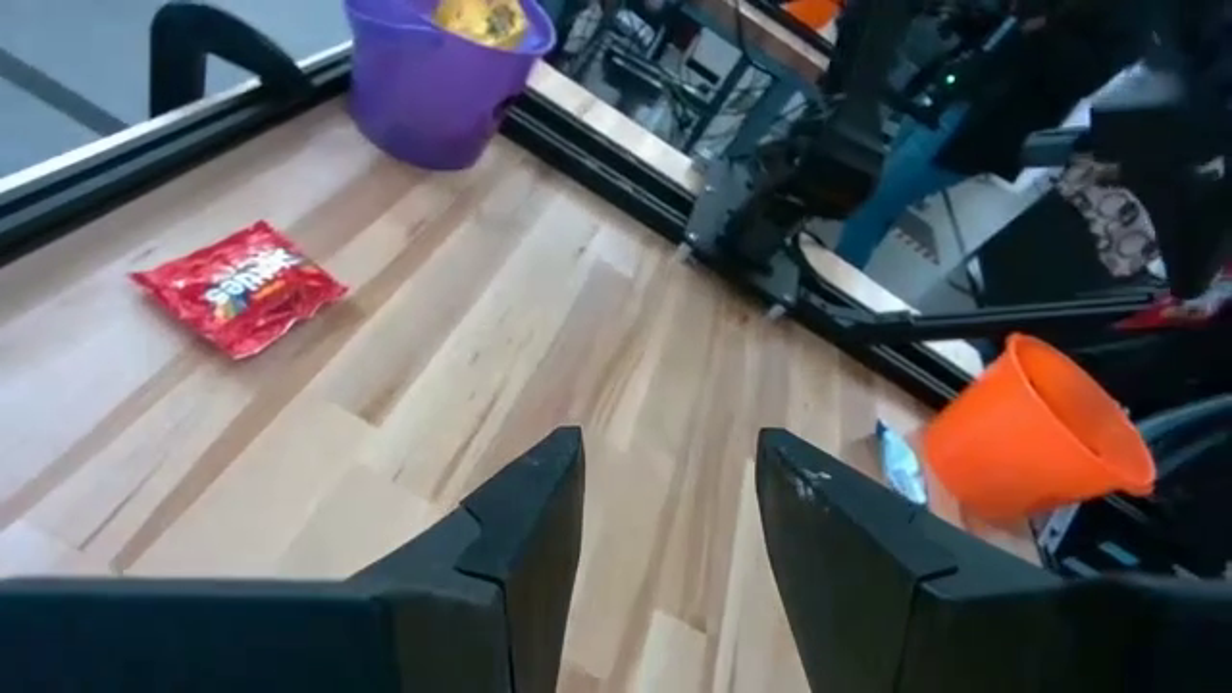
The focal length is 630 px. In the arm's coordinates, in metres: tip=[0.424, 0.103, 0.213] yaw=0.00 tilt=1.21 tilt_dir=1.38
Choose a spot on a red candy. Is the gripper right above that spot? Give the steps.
Red candy: at (245, 287)
Where the gripper would land: below the picture
Offset right in the picture ≈ -0.139 m
Offset up in the picture ≈ 0.199 m
Picture right, in the arm's axes = (cos(yaw), sin(yaw)) = (cos(0.00), sin(0.00)) = (1.000, 0.000)
Picture up, in the arm's axes = (-sin(yaw), cos(yaw)) = (0.000, 1.000)
Move = offset right × picture right + offset up × picture up = -0.139 × (1.000, 0.000) + 0.199 × (0.000, 1.000) = (-0.139, 0.199) m
Goal = tip + move = (0.424, 0.103) + (-0.139, 0.199) = (0.285, 0.302) m
Distance to move = √((-0.139)² + 0.199²) = 0.243 m
Lined up (within 0.02 m)? 0.243 ≥ 0.02, so no
